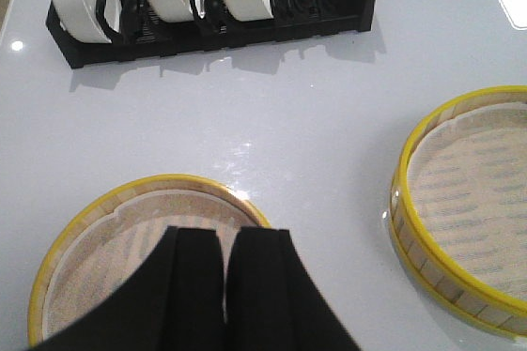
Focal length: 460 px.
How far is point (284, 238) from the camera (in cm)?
11.1
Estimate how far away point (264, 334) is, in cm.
7.7
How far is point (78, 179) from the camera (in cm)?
53.4
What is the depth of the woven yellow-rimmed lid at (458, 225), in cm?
41.7
